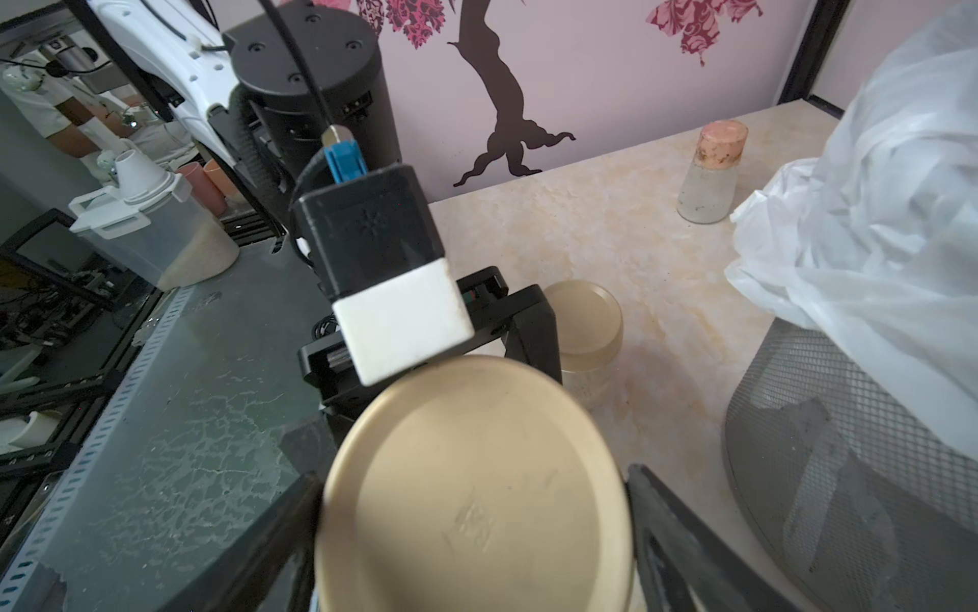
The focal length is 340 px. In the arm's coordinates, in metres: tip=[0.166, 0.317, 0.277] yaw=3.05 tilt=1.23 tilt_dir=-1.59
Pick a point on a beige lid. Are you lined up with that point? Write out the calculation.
Beige lid: pixel (477, 506)
Where the gripper would land if lowered vertically: (479, 489)
Gap right in the picture: about 0.000 m
Gap up in the picture: about -0.005 m
Picture right, in the arm's axes = (cos(yaw), sin(yaw)) = (cos(3.05), sin(3.05)) = (-0.996, 0.091)
Picture up, in the arm's axes = (-sin(yaw), cos(yaw)) = (-0.091, -0.996)
Move = gap right * picture right + gap up * picture up = 0.000 * (-0.996, 0.091) + (-0.005) * (-0.091, -0.996) = (0.000, 0.005) m
New position = tip + move = (0.166, 0.317) + (0.000, 0.005) = (0.166, 0.322) m
Distance to move = sqrt(0.000^2 + 0.005^2) = 0.005 m
Lined up (within 0.02 m)? 0.005 < 0.02, so yes
